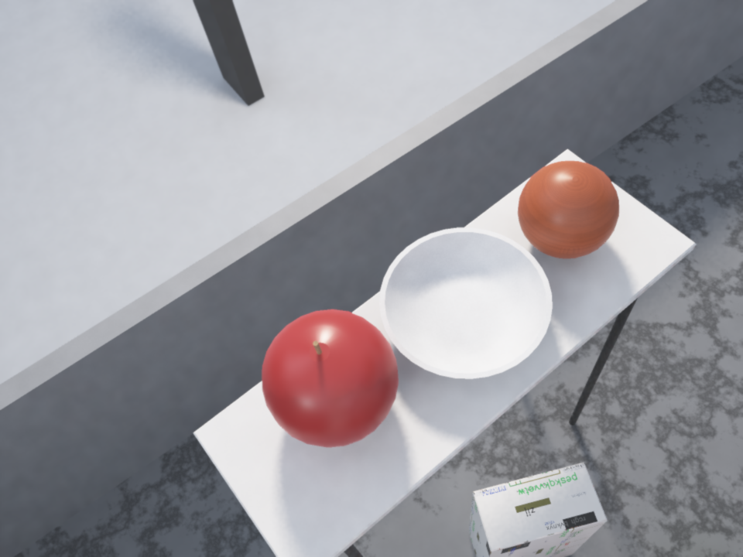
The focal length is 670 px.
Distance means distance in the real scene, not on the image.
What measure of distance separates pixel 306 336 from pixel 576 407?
0.378 metres

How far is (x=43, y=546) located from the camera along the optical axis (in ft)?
2.148

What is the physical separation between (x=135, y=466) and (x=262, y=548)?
0.509ft

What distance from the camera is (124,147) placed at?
6.544 feet

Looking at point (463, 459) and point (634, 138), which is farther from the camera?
point (634, 138)

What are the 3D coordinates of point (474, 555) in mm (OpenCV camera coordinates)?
(94, 252, 609)

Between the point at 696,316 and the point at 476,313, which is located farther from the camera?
the point at 696,316

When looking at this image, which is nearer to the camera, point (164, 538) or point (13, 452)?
point (13, 452)

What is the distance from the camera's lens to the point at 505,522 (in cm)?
46.6

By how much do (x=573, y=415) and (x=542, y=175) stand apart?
33.6 centimetres

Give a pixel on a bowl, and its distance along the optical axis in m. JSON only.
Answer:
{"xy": [465, 302], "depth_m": 0.393}

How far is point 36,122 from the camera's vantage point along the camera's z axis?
208.9 centimetres

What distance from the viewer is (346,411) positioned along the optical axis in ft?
1.036

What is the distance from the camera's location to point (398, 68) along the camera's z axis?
203.6 cm

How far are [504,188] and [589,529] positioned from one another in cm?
37.6

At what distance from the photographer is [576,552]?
60.1 cm

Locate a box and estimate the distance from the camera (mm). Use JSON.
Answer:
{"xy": [536, 515], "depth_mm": 466}

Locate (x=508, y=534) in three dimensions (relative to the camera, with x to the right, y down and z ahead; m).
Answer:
(0.094, 0.177, 0.461)

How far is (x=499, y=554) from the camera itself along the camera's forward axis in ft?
1.576
